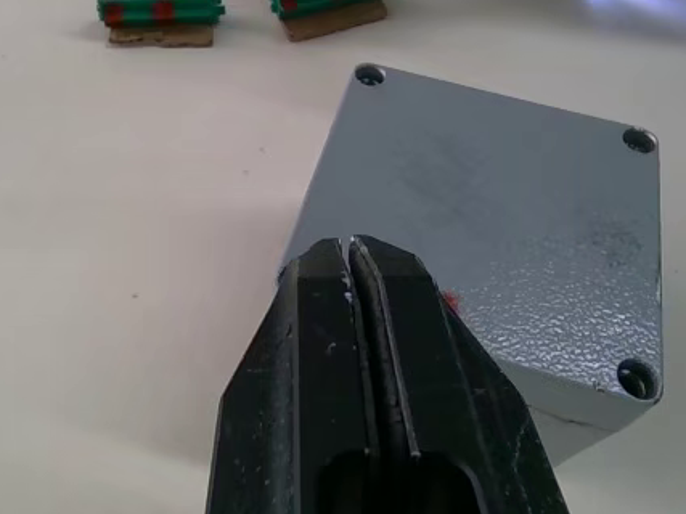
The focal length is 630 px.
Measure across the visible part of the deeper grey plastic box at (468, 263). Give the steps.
Real size ≈ 7.4 cm
Edge pixels: (297, 222), (661, 310)
Size in the image = √((661 − 297)² + (310 − 222)²) = 374 px
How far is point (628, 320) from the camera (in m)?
0.122
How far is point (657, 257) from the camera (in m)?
0.132
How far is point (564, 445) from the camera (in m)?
0.125
